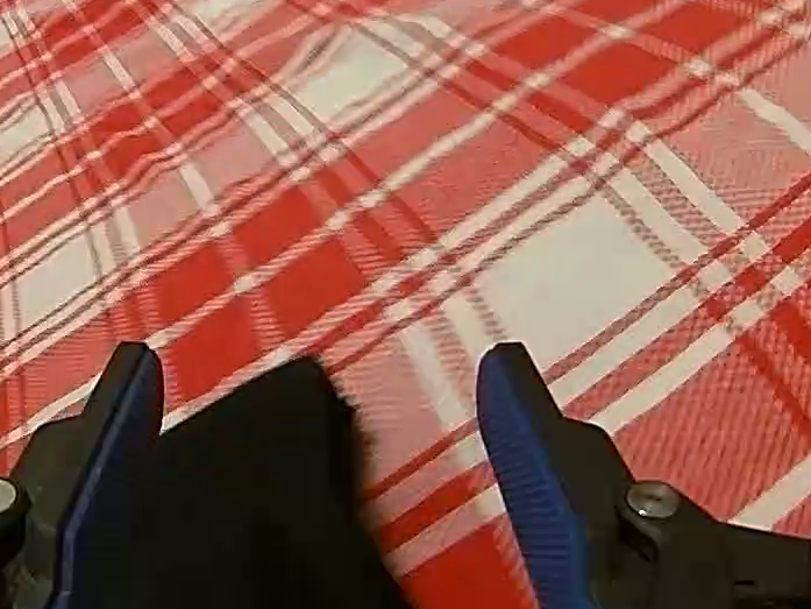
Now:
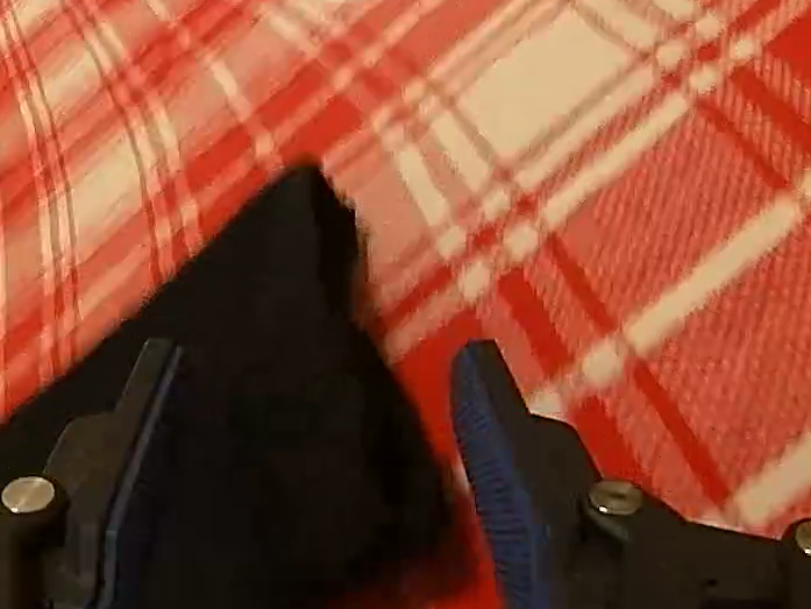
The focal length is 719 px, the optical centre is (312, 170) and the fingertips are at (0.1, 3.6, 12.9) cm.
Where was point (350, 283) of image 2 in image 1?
[355, 476]
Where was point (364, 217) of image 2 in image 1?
[369, 413]
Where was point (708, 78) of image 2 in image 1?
[751, 311]
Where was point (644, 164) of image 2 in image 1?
[682, 400]
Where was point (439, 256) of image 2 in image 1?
[454, 464]
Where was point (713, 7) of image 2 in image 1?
[759, 226]
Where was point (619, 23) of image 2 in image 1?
[659, 227]
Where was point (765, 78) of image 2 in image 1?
[807, 317]
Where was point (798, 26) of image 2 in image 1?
out of view
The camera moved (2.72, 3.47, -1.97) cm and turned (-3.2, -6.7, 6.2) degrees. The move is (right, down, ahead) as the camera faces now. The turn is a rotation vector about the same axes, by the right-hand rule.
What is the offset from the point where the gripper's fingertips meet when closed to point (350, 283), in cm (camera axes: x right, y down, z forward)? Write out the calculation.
In image 1: (355, 476)
Lens distortion: too large to triangulate
Depth by eye ≈ 18.3 cm
Right of the camera = (x - centre x) * depth / focal length = (350 - 312) * 18.3 / 719 = 1.0 cm
Down from the camera = (y - centre y) * depth / focal length = (283 - 170) * 18.3 / 719 = 2.9 cm
Offset = (right, down, depth) - fingertips = (1.0, 2.9, 18.3) - (0.1, 3.6, 12.9) = (0.9, -0.7, 5.4) cm
Between the fingers? no
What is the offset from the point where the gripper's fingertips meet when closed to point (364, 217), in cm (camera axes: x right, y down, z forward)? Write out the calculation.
In image 1: (369, 413)
Lens distortion: small
With the camera's turn undone = (369, 413) rotated by (3.2, 6.7, -6.2) degrees = (477, 361)
Disparity in y = 361 - 217 = 144 px
Pixels from centre = 361 - 170 = 191 px
Depth = (focal length * move down - pixels from centre * move ahead) / disparity = (719 * 3.47 - 191 * (-1.97)) / 144 = (2494.93 - (-376.27)) / 144 = 2871.2 / 144 = 19.9 cm
Right of the camera = (x - centre x) * depth / focal length = (364 - 312) * 19.9 / 719 = 1.4 cm
Down from the camera = (y - centre y) * depth / focal length = (217 - 170) * 19.9 / 719 = 1.3 cm
Offset = (right, down, depth) - fingertips = (1.4, 1.3, 19.9) - (0.1, 3.6, 12.9) = (1.3, -2.3, 7.0) cm
Between the fingers? no
